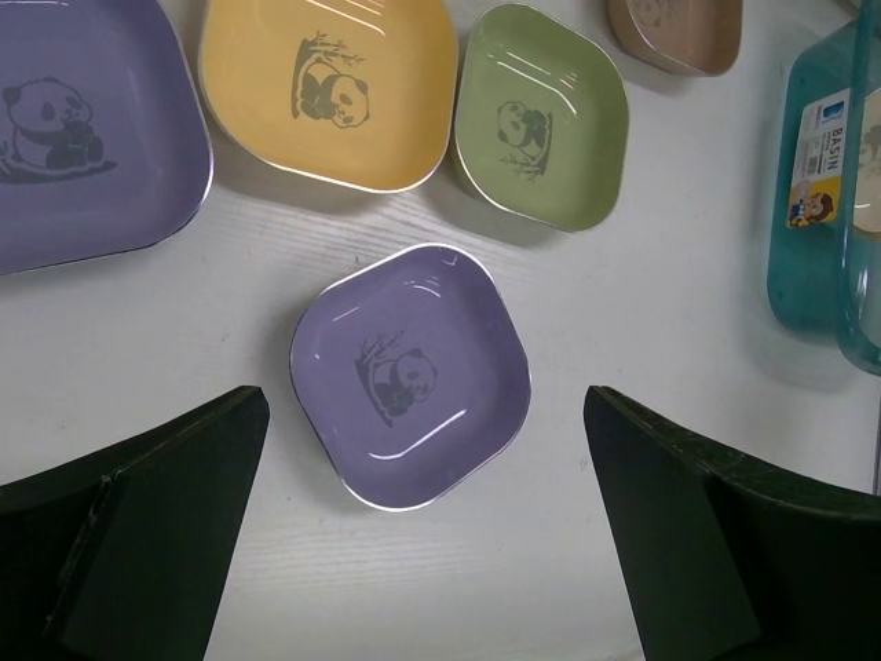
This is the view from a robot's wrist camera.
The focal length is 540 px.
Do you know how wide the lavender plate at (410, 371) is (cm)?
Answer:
13.8
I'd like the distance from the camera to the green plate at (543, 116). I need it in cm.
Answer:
39.9
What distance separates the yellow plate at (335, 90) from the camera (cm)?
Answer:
32.4
